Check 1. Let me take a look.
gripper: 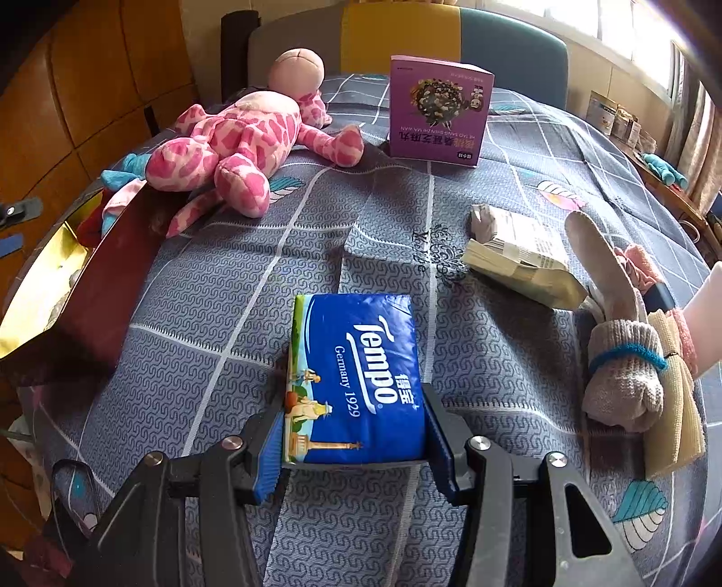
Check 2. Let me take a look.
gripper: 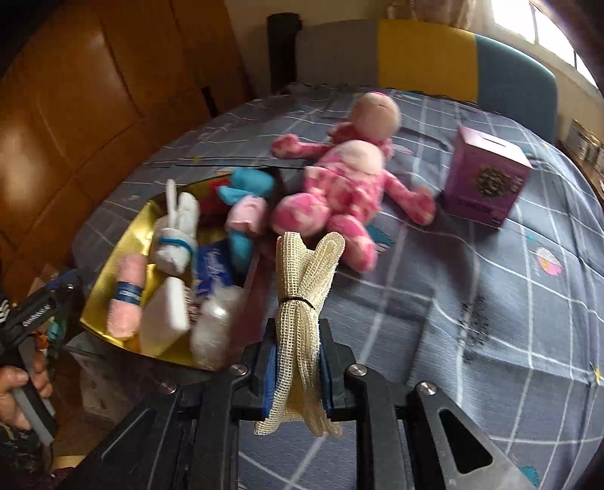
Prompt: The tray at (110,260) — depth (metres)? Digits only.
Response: 0.287

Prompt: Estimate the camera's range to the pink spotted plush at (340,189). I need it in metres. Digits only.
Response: 0.228

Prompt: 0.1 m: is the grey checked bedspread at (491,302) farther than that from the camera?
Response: yes

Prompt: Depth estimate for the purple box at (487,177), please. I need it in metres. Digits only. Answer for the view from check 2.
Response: 0.195

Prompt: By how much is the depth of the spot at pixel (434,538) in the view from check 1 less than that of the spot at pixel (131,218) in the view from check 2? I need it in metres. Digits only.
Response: 0.366

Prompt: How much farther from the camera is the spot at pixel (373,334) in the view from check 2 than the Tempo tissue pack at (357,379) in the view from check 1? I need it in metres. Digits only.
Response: 0.102

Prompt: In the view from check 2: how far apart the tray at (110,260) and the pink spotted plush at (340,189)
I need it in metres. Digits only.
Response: 0.360

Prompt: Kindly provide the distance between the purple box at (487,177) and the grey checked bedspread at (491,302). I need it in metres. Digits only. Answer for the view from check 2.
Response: 0.147

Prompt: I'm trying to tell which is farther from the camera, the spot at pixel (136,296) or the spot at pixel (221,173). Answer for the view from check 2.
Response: spot at pixel (221,173)

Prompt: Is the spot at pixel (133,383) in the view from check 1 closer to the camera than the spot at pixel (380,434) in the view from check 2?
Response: no

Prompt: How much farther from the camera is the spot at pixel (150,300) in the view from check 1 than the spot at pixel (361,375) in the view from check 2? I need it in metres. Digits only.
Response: 0.086

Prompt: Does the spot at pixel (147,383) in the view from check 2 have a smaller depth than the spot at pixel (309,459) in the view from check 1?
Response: no

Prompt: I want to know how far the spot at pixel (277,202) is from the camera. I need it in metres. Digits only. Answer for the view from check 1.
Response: 0.209

